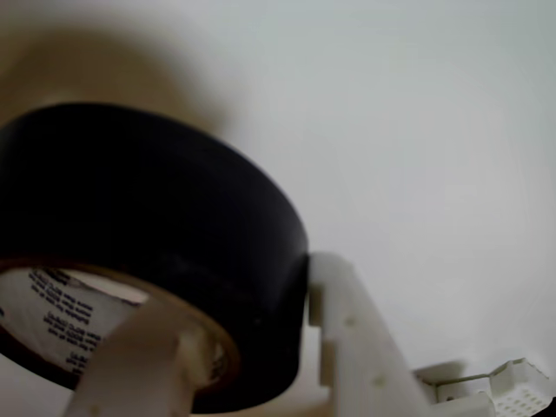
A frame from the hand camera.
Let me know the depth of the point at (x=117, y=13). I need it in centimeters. about 9.7 cm
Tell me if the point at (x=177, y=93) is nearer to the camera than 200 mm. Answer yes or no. yes
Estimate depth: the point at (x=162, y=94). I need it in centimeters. about 12.1 cm
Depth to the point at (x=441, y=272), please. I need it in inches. about 7.2 in
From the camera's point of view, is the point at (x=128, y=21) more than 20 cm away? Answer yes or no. no
